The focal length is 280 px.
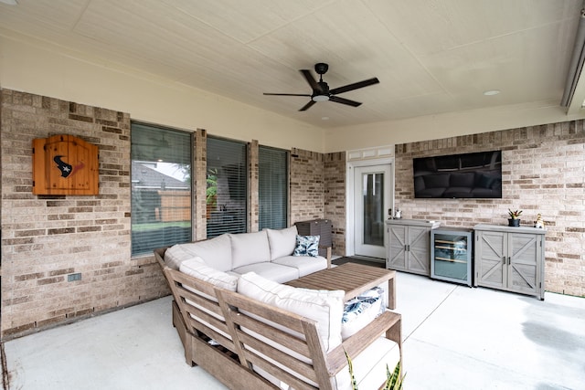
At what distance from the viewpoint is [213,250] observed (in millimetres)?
3434

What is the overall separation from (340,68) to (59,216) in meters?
3.62

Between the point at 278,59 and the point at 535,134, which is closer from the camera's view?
the point at 278,59

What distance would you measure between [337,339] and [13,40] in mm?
4022

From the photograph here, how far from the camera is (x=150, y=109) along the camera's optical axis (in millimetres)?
3836

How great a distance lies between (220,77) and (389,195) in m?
4.04

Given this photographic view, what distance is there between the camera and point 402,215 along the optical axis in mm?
5688

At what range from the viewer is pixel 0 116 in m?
2.78

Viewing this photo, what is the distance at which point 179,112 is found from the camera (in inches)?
163

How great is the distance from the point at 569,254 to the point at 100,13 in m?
6.44

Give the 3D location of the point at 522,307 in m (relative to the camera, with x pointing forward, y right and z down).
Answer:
(3.65, 2.96, 1.45)

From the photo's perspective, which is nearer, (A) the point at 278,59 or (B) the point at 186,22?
(B) the point at 186,22

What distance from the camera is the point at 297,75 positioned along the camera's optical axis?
145 inches

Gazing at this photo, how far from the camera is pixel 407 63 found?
3.31m

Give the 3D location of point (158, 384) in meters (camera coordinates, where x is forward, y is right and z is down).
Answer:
(2.14, -1.01, 1.43)

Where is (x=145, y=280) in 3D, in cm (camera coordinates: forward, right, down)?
(376, -194, 114)

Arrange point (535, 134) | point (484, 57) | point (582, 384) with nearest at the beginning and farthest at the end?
point (582, 384)
point (484, 57)
point (535, 134)

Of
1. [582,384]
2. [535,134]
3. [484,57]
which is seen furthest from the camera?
[535,134]

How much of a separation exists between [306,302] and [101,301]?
3124 mm

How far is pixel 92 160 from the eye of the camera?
3.26m

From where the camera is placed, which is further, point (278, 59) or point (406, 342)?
point (278, 59)

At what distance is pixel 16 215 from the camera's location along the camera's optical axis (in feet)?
9.39

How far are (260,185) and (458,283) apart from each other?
12.3 feet
